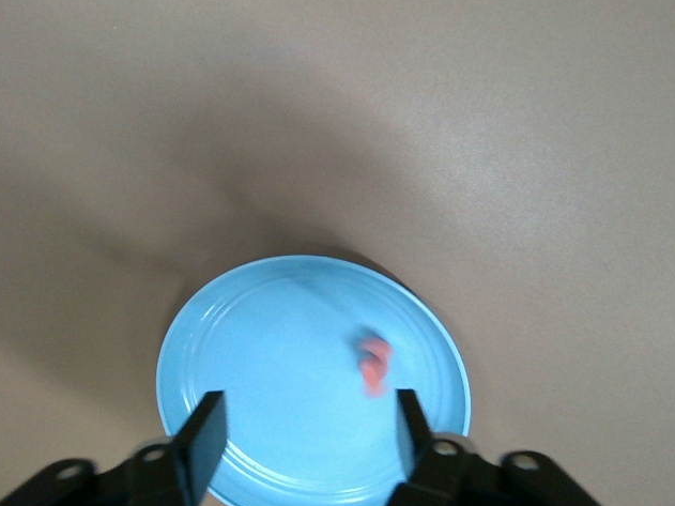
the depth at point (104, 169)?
approximately 10.1 inches
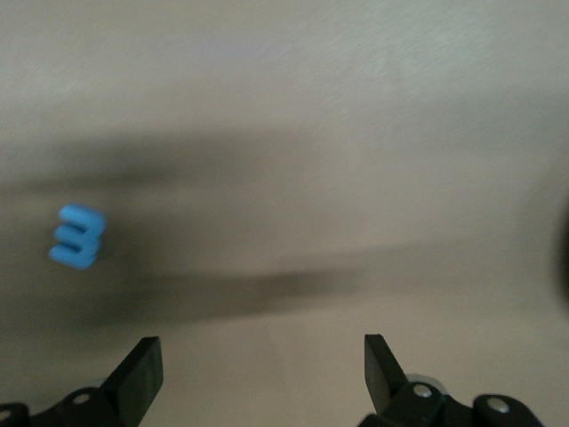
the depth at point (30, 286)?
approximately 8.8 inches
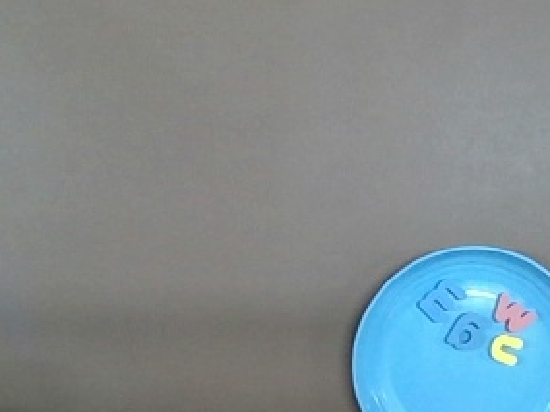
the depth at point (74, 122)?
approximately 26.3 inches
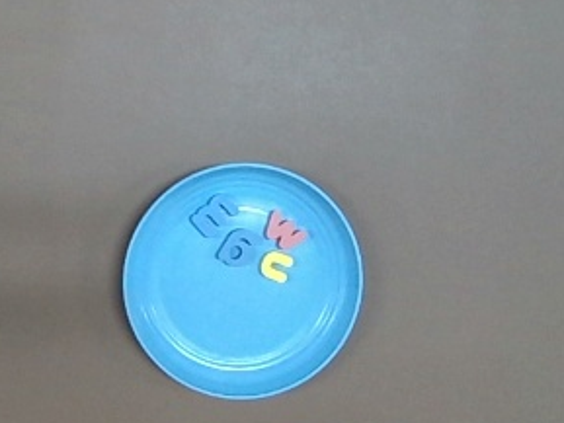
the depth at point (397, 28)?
approximately 25.4 inches
